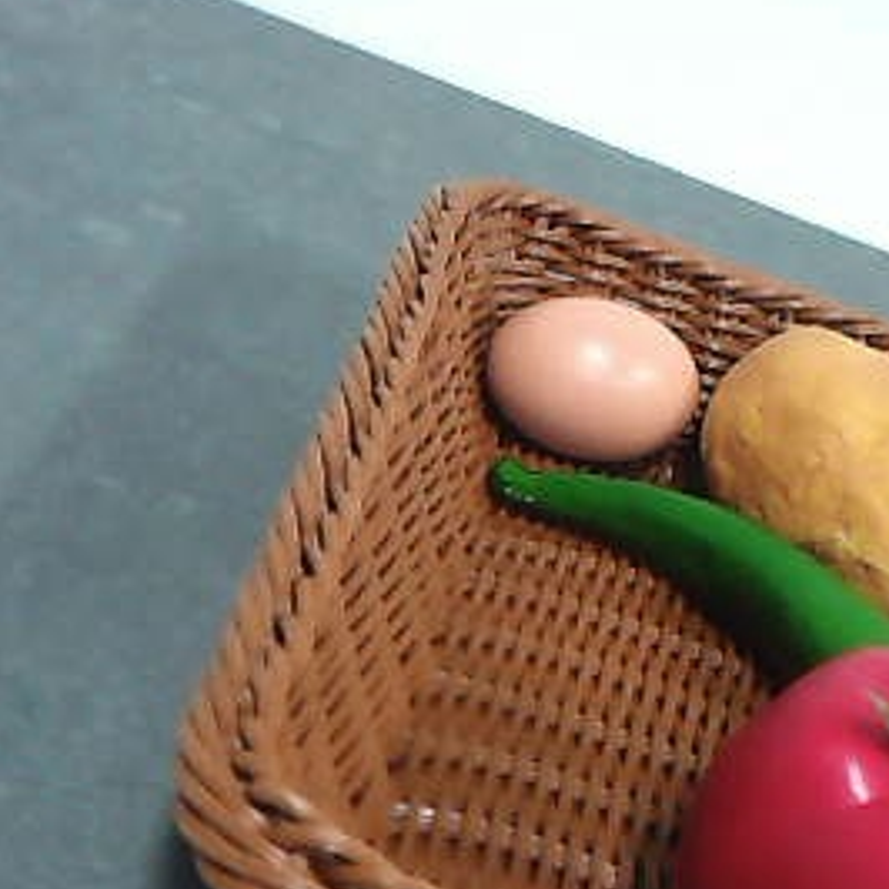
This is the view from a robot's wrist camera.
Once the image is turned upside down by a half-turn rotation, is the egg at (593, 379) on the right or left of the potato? right
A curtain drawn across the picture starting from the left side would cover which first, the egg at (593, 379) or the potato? the egg
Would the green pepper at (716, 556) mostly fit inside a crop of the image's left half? no
